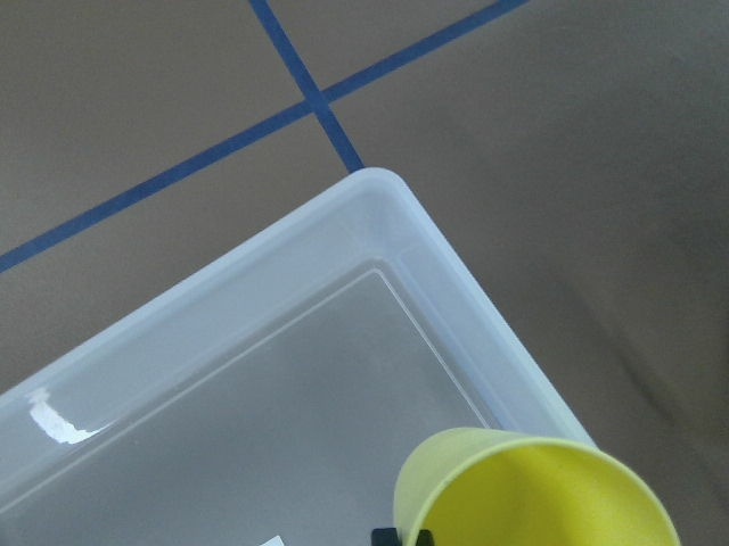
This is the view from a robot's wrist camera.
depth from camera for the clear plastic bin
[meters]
0.283
